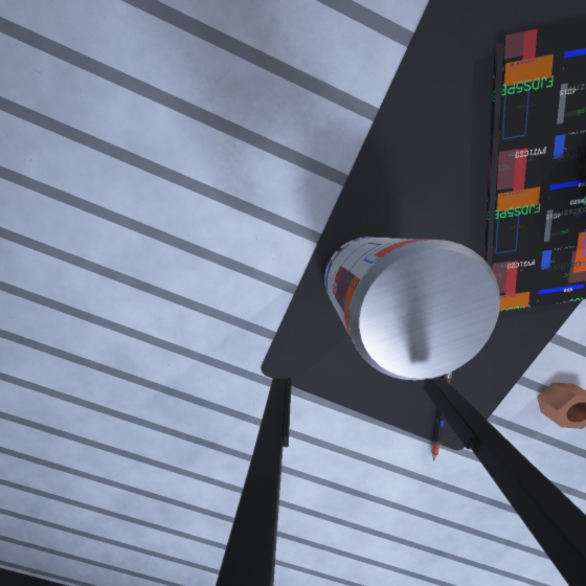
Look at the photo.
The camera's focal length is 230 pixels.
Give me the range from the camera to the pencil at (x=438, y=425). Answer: 250 millimetres
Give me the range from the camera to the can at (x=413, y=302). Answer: 109 millimetres
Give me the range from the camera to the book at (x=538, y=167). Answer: 184 millimetres
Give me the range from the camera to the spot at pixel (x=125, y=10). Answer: 170 millimetres
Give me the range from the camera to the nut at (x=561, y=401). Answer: 230 millimetres
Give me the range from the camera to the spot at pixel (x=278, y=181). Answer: 198 millimetres
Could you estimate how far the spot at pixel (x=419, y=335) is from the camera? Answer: 113 millimetres
